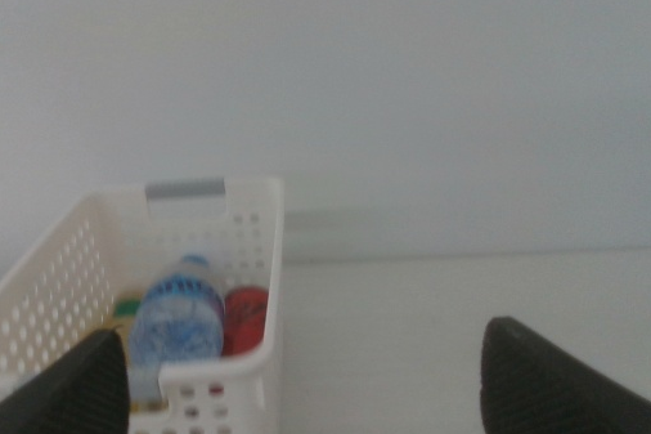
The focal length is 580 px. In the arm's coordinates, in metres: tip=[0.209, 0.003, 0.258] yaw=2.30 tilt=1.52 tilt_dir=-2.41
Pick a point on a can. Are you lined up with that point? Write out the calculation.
Can: at (245, 322)
Going straight down, the gripper lands: below the image
Error right in the image ≈ -0.048 m
Error up in the image ≈ 0.296 m
Image right, in the arm's axes = (cos(yaw), sin(yaw)) = (cos(2.30), sin(2.30)) = (-0.666, 0.746)
Image up, in the arm's axes = (-sin(yaw), cos(yaw)) = (-0.746, -0.666)
Move = error right × image right + error up × image up = -0.048 × (-0.666, 0.746) + 0.296 × (-0.746, -0.666) = (-0.189, -0.233) m
Goal = tip + move = (0.209, 0.003) + (-0.189, -0.233) = (0.020, -0.230) m
Distance to move = √((-0.189)² + (-0.233)²) = 0.300 m
Lined up (within 0.02 m)? 0.300 ≥ 0.02, so no
